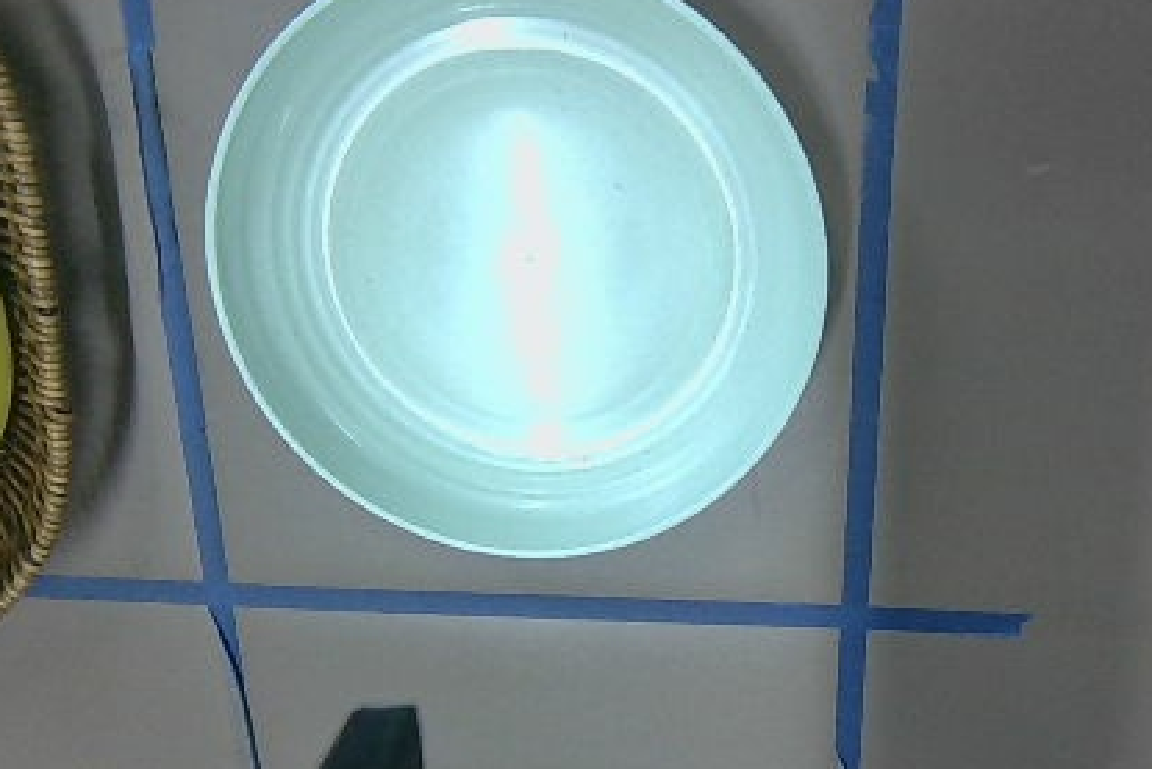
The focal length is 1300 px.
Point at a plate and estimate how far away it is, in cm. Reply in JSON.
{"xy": [517, 259], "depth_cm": 42.4}
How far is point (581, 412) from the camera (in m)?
0.439
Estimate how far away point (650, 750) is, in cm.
49.7
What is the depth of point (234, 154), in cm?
40.3
